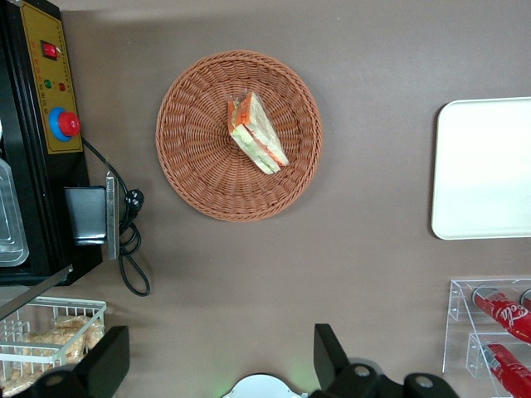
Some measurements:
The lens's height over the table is 24.5 in.
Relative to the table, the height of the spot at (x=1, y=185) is 4.5 in.
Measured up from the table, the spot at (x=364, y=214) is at 0.0 in.
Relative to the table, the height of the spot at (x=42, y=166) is 5.0 in.
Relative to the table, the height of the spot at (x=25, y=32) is 4.7 in.
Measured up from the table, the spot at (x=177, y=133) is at 1.0 in.
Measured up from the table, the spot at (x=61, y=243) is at 4.7 in.
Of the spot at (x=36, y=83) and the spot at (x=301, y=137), the spot at (x=36, y=83) is higher.
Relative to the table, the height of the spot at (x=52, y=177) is 4.3 in.
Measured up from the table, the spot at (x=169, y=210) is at 0.0 in.
